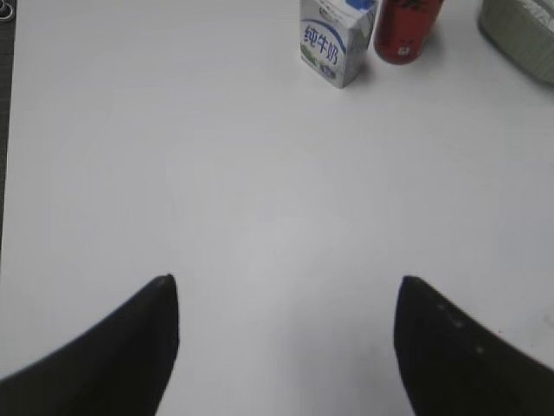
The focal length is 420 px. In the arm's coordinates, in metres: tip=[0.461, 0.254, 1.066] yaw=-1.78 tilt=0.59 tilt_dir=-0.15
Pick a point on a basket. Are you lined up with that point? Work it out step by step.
Basket: at (511, 26)
Where the gripper would land: (293, 301)
Offset right in the picture ≈ 0.213 m
Offset up in the picture ≈ 0.268 m
Picture right, in the arm's axes = (cos(yaw), sin(yaw)) = (cos(-1.78), sin(-1.78)) = (-0.208, -0.978)
Picture up, in the arm's axes = (-sin(yaw), cos(yaw)) = (0.978, -0.208)
Move = offset right × picture right + offset up × picture up = 0.213 × (-0.208, -0.978) + 0.268 × (0.978, -0.208) = (0.218, -0.264) m
Target = tip + move = (0.461, 0.254) + (0.218, -0.264) = (0.679, -0.010) m
Length of the move = √(0.218² + (-0.264)²) = 0.342 m
Lined up (within 0.02 m)? 0.342 ≥ 0.02, so no
